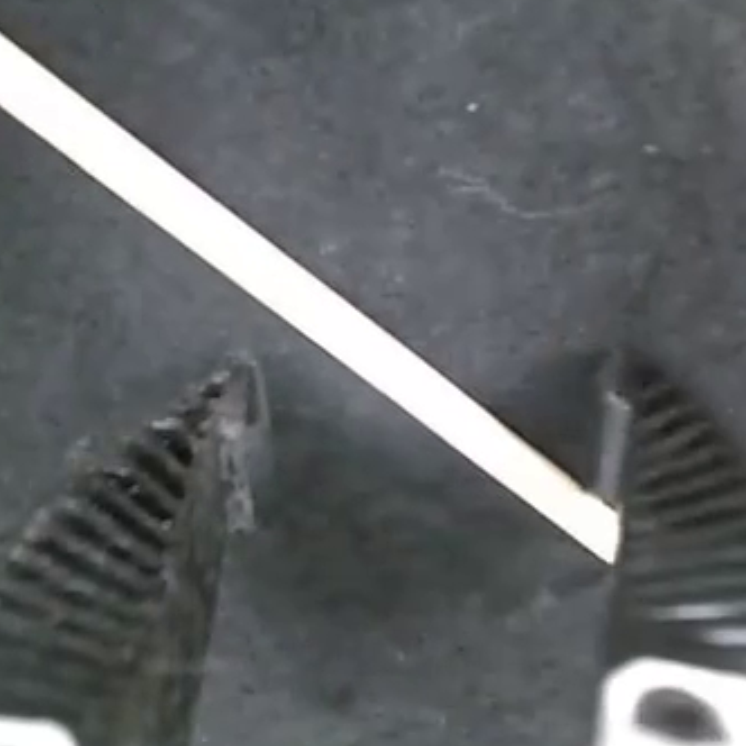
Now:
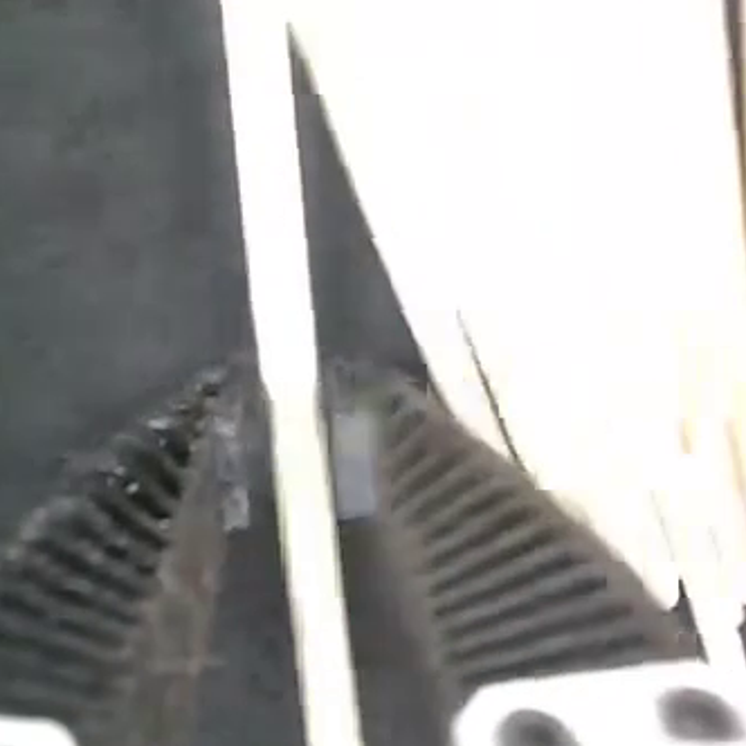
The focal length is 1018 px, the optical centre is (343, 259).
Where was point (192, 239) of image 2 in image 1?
out of view
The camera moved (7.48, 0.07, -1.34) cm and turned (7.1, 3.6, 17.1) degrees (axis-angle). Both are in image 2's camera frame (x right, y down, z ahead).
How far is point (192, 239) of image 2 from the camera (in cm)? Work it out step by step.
Match in image 1: out of view, so can't triangulate
Estimated depth ≈ 13.0 cm
